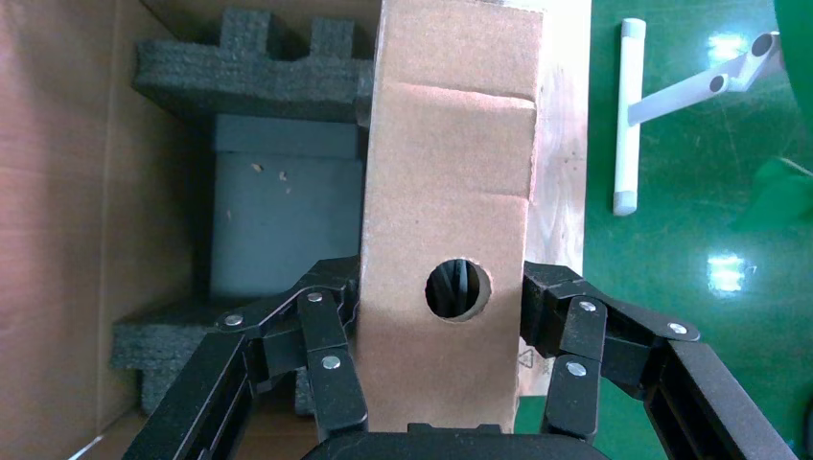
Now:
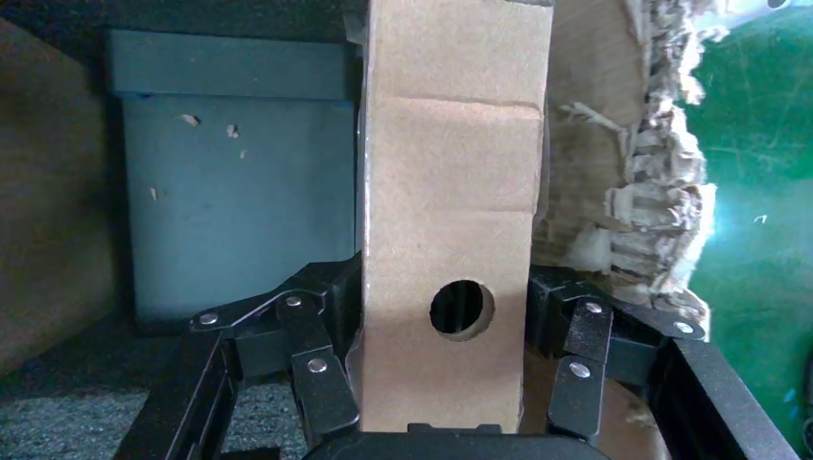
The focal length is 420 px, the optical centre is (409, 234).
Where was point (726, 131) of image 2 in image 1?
[714, 187]
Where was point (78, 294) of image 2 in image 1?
[175, 277]
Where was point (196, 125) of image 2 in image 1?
[260, 171]
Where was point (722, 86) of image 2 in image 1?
[708, 147]
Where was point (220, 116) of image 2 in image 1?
[276, 166]
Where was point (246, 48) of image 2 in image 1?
[296, 125]
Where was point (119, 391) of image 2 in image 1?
[206, 329]
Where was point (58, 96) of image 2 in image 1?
[180, 151]
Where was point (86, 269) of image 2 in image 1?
[182, 261]
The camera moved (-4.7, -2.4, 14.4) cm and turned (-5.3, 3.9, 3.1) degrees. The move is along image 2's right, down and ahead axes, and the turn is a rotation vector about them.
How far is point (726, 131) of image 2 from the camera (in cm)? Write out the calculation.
Same point in image 1: (714, 187)
Lens distortion: small
With the camera's turn undone = (714, 187) rotated by (5.3, -3.9, -3.1) degrees = (673, 135)
Disparity in x = 673 - 726 = -53 px
Pixels from centre = 673 - 409 = 264 px
Depth = (focal length * move right - pixels from centre * move ahead) / disparity = (420 * (-4.7) - 264 * 14.4) / (-53) = (-1974 - 3801.6) / (-53) = -5775.6 / (-53) = 109.0 cm
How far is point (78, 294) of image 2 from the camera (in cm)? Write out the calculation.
Same point in image 1: (175, 277)
Lens distortion: small
With the camera's turn undone = (175, 277) rotated by (5.3, -3.9, -3.1) degrees = (140, 253)
Disparity in x = 140 - 78 = 62 px
Pixels from centre = 140 - 409 = -269 px
Depth = (focal length * move right - pixels from centre * move ahead) / disparity = (420 * (-4.7) - (-269) * 14.4) / 62 = (-1974 - (-3873.6)) / 62 = 1899.6 / 62 = 30.6 cm
